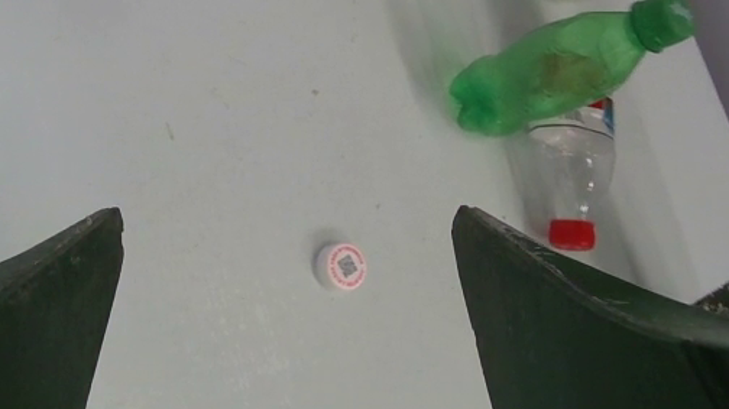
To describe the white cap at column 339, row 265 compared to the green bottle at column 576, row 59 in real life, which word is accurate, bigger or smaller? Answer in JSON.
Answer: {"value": "smaller"}
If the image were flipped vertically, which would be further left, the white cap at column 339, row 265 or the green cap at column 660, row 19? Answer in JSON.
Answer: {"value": "the white cap"}
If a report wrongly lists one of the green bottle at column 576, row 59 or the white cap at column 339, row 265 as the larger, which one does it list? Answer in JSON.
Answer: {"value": "the white cap"}
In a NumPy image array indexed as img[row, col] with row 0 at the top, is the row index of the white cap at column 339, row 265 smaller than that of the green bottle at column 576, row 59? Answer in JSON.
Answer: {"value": "no"}
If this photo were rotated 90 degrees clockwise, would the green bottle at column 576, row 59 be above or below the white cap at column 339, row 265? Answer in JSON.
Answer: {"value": "below"}
